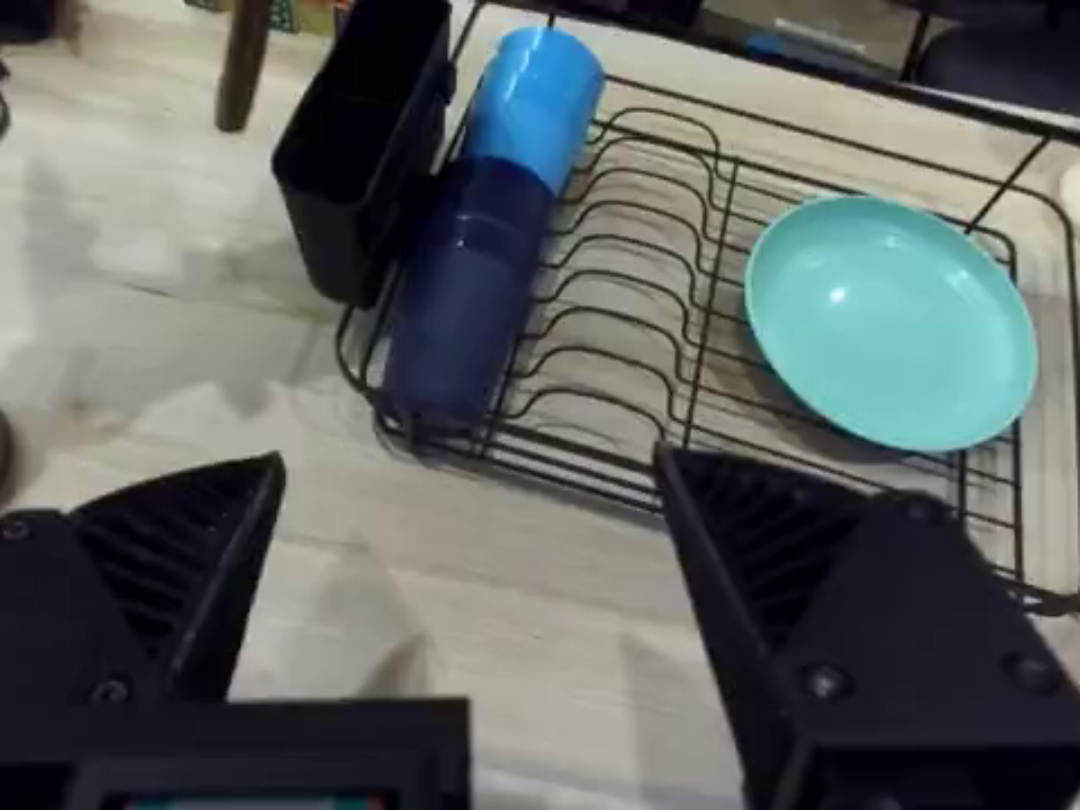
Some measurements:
Estimate the distance from the camera to the dark blue bottle. (Unit: cm)
Answer: Seen from the camera, the dark blue bottle lies at a depth of 42.2 cm.
I'd like to know the width of the teal plate. (Unit: cm)
Answer: The width of the teal plate is 17.6 cm.
What's the depth of the blue cup in this frame in cm?
Answer: The distance from the camera to the blue cup is 47.6 cm.
In this picture, how far from the camera is the teal plate in cm?
Answer: Relative to the camera, the teal plate sits at a depth of 51.3 cm.
Not the pixel distance, the real one: how far is the dark blue bottle at (460,295) from the teal plate at (892,320) in cm?
Answer: The segment joining the dark blue bottle and the teal plate has a length of 28.5 cm.
